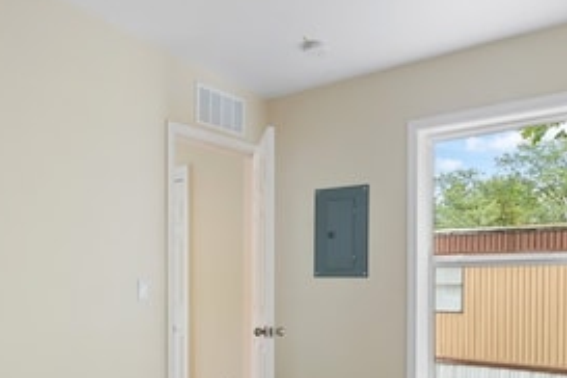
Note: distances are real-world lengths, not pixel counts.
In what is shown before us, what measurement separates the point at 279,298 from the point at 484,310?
4.75 feet

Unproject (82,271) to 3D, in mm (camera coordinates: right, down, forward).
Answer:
(-1069, 438, 3044)

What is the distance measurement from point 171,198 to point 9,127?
1050mm

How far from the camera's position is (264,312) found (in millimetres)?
3582

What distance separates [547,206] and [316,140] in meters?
1.57

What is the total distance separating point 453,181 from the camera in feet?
12.5

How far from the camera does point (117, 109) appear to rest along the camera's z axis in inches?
132

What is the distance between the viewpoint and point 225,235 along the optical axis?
4.70m

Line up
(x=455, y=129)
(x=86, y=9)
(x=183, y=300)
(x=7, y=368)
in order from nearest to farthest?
(x=7, y=368), (x=86, y=9), (x=455, y=129), (x=183, y=300)

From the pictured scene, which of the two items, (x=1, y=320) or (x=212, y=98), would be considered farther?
(x=212, y=98)

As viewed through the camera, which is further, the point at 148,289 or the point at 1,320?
the point at 148,289

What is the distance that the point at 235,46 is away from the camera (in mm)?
3655

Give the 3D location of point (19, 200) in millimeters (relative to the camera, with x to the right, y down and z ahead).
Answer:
(-1272, 61, 2790)

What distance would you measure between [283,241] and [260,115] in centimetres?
96

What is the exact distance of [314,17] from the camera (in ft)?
10.8

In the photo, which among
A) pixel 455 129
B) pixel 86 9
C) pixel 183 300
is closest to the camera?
pixel 86 9

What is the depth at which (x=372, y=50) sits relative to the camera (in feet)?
12.2

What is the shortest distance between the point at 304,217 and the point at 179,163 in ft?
4.25

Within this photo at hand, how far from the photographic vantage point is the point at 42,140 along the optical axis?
9.64ft

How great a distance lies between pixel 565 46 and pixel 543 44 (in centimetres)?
12

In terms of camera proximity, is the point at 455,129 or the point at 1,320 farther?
the point at 455,129

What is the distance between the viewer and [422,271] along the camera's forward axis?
380cm

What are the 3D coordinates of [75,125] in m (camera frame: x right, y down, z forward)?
(-1.10, -0.32, 3.12)
